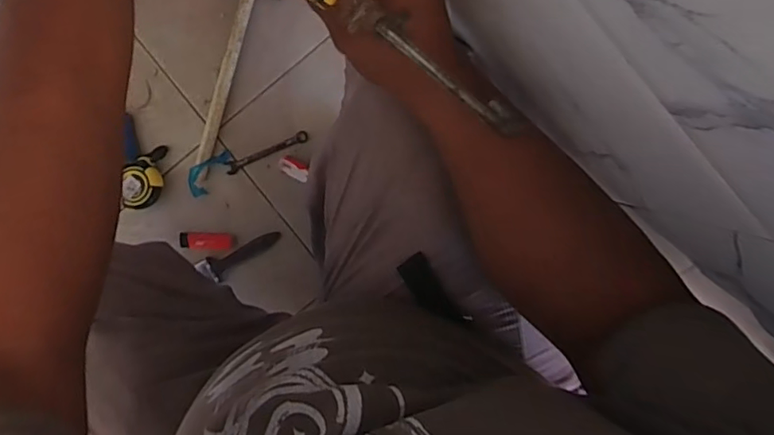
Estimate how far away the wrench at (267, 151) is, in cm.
87.8
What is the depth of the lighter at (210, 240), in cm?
88.5
